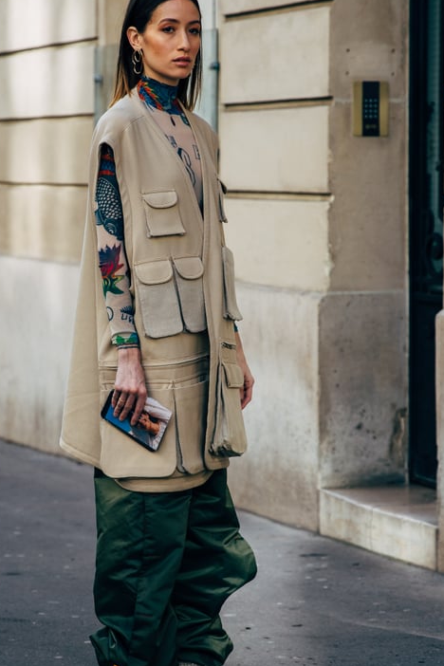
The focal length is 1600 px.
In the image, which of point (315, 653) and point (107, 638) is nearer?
point (107, 638)

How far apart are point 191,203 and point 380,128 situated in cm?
297

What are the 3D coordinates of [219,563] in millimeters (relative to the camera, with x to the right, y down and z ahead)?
(-7, 669, 4675)

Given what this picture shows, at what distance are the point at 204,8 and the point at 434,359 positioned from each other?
279 centimetres

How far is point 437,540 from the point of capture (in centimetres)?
658

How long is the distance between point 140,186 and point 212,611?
125 centimetres

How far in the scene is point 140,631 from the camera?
14.7 ft

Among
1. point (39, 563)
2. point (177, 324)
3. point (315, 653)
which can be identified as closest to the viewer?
point (177, 324)

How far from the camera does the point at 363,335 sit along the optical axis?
24.3ft

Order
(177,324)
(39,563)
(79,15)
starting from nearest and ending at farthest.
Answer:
(177,324)
(39,563)
(79,15)

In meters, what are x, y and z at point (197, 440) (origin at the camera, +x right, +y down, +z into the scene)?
(-0.07, 0.31, 4.59)

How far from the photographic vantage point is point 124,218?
452 centimetres

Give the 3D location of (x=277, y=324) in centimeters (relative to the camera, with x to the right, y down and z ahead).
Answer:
(26, -4, 760)

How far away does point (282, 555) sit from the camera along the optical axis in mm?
6989

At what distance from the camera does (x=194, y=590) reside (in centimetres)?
465

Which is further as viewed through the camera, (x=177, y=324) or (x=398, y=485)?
(x=398, y=485)

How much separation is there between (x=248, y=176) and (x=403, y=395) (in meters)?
1.35

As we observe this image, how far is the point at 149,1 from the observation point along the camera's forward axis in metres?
4.54

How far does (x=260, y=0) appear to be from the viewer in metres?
7.77

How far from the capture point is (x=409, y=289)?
297 inches

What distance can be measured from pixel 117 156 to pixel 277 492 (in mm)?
3479

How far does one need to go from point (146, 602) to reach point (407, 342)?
3299mm

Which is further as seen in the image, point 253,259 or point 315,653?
point 253,259
